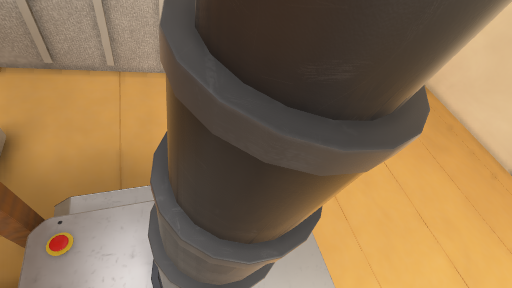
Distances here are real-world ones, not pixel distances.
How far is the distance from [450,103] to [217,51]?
100.66 inches

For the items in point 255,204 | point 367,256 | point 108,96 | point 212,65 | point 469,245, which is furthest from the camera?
point 469,245

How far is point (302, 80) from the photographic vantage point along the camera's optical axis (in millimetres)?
70

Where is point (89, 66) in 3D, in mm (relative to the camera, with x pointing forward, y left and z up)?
(1143, 803, 374)

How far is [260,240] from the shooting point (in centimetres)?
16.7

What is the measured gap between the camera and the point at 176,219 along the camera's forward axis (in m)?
0.165

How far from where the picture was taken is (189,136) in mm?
103

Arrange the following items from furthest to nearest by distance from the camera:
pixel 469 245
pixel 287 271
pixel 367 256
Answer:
pixel 469 245 > pixel 367 256 > pixel 287 271

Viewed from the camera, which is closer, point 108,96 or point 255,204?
point 255,204

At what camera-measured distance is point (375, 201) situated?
3.914 ft

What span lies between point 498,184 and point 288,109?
2.227m

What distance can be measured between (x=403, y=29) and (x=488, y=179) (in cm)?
217.6

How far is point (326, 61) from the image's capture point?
2.55 inches

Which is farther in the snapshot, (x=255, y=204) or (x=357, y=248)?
(x=357, y=248)

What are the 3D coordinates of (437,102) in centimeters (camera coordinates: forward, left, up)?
(204.6, -156.6, 35.8)

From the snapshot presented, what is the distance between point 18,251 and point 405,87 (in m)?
1.020

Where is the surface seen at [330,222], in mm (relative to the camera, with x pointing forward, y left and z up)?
(1048, -329, -347)

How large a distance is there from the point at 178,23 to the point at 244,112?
48 millimetres

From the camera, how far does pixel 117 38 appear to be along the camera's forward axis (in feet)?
3.533

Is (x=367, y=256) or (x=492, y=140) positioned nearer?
(x=367, y=256)

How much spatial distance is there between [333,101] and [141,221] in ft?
2.036

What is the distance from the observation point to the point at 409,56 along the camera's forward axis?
64 mm

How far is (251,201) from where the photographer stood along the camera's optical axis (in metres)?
0.113
